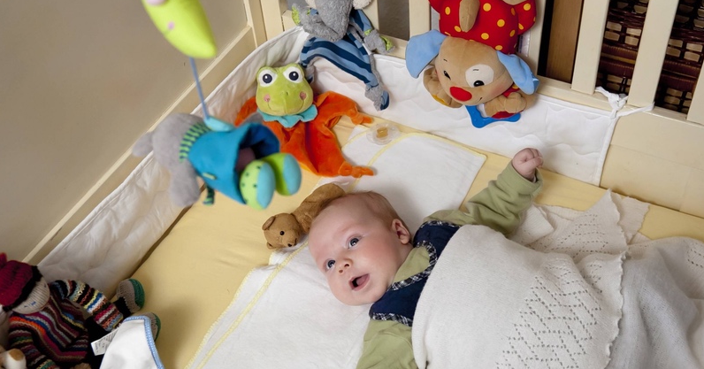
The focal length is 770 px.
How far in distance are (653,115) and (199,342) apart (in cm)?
95

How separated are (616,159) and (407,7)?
27.7 inches

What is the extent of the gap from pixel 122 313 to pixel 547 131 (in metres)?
0.89

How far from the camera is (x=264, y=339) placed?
55.7 inches

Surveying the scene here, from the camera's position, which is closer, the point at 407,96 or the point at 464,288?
the point at 464,288

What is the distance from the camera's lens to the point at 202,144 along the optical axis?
856mm

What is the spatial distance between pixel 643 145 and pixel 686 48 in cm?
20

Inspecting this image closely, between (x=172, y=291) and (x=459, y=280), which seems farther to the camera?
(x=172, y=291)

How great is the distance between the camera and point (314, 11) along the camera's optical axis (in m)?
1.63

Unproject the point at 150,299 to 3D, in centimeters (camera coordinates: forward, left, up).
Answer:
(149, 38, -22)

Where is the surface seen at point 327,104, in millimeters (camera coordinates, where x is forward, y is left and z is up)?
(1759, 54, 181)

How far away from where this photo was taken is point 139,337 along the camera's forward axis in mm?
1296

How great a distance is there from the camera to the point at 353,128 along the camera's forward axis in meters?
1.79

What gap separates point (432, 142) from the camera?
1.70m

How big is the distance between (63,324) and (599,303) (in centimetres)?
86

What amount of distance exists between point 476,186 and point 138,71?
71cm

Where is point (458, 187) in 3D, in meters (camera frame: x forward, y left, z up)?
(1.62, -0.23, -0.01)

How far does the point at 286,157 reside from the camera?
0.84 m

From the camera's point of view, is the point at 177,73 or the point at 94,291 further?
the point at 177,73

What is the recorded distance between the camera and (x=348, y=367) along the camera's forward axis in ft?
4.46

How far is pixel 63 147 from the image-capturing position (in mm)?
1351
